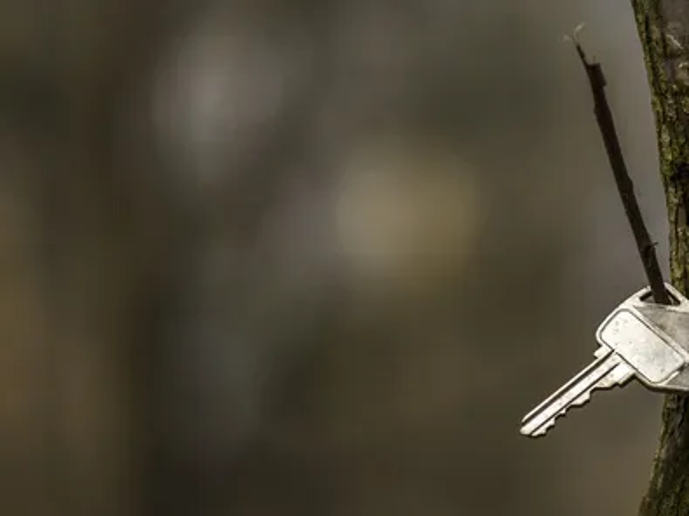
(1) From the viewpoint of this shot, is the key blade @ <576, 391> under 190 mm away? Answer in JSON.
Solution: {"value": false}
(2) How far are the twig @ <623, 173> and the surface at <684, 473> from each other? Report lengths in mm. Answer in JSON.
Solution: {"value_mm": 84}
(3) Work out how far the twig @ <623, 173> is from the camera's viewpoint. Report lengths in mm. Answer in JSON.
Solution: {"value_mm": 388}
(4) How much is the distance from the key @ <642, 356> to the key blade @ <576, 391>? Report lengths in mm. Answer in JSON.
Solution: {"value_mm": 19}
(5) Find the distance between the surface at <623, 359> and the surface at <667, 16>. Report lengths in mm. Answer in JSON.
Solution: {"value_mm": 86}
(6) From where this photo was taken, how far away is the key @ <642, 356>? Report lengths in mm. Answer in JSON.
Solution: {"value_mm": 405}
